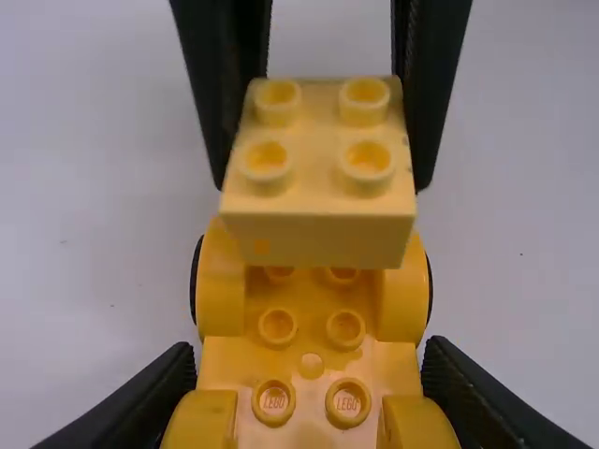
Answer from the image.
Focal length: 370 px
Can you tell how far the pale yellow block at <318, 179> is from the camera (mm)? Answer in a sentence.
The camera is 63 mm from the pale yellow block at <318, 179>.
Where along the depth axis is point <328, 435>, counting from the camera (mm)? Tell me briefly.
Somewhere near 78 mm.
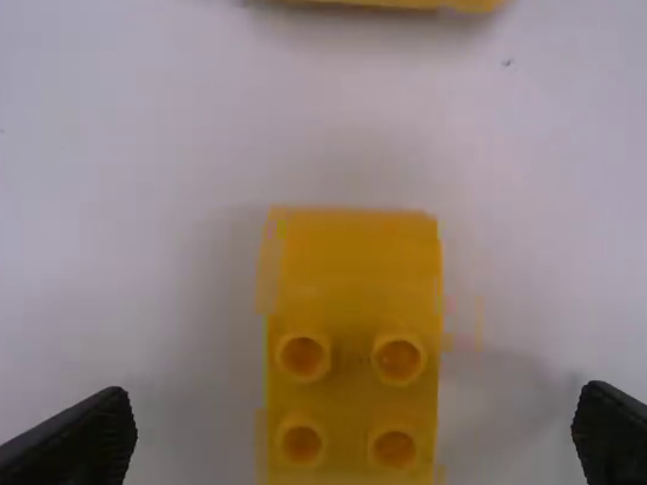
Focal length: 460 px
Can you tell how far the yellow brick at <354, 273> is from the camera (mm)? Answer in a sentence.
The camera is 81 mm from the yellow brick at <354, 273>.
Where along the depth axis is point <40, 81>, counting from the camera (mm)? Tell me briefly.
Somewhere near 101 mm.
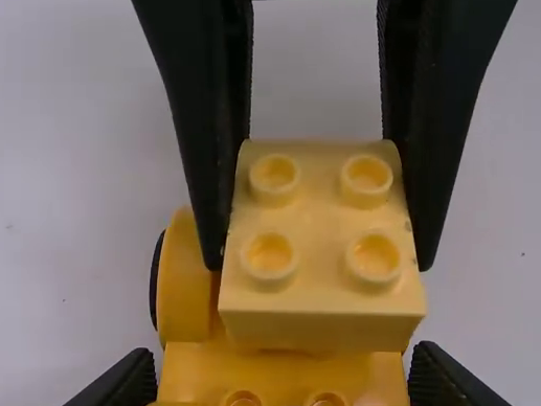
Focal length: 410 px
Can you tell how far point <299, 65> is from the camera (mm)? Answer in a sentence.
The camera is 188 mm from point <299, 65>.
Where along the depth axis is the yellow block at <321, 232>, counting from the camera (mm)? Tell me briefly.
Somewhere near 73 mm.
